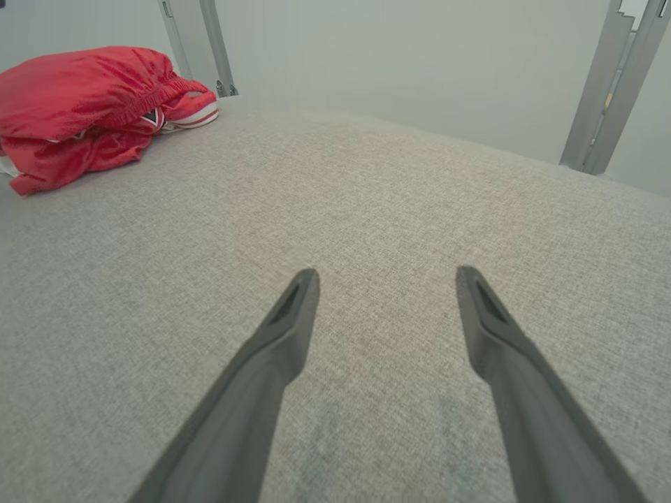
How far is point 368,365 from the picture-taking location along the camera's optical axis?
0.155 metres

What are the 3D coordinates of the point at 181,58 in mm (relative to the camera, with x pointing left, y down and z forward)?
(428, -540, 997)

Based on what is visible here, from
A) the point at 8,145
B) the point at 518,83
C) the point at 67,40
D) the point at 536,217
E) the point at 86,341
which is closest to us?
the point at 86,341

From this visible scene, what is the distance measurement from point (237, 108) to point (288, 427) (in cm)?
45.6

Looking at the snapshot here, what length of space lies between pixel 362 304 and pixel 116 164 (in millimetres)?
297

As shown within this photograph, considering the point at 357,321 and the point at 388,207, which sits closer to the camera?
the point at 357,321

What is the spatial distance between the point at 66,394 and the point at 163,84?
0.345 metres

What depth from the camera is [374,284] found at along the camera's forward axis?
0.191 m

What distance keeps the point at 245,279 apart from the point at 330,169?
14.0cm

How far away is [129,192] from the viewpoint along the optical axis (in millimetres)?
308

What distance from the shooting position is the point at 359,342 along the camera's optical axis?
0.165 meters

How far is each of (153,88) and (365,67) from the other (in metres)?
0.510

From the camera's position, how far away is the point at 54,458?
0.152 m

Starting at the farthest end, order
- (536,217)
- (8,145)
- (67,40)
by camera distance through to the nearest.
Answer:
(67,40) > (8,145) > (536,217)

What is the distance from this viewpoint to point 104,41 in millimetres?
861

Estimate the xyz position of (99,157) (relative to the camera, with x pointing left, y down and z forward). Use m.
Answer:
(0.223, -0.089, 0.347)

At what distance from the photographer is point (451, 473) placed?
119mm

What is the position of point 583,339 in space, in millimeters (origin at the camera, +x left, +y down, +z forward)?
(-117, 42, 150)

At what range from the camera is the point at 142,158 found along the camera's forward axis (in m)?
0.362

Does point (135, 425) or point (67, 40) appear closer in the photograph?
point (135, 425)

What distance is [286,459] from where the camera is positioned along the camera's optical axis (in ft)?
0.435

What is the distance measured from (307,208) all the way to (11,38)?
36.38 inches

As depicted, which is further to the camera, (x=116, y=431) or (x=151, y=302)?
(x=151, y=302)
